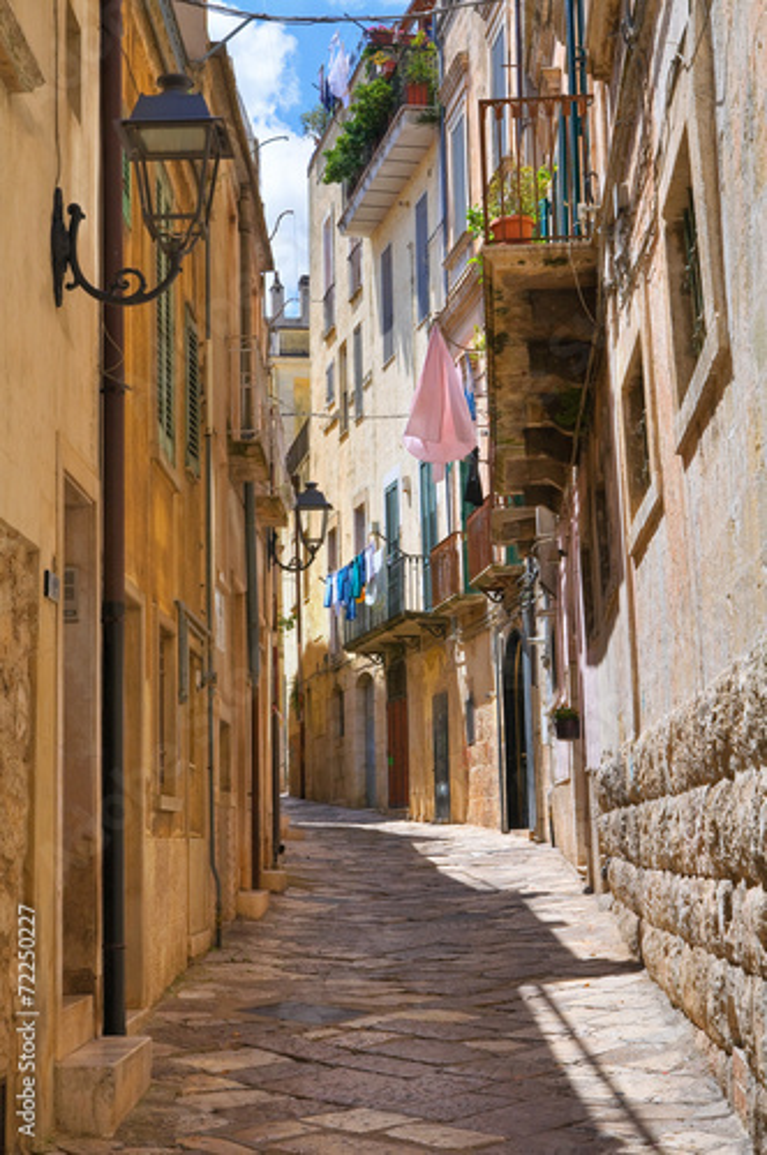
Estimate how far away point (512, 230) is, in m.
12.62
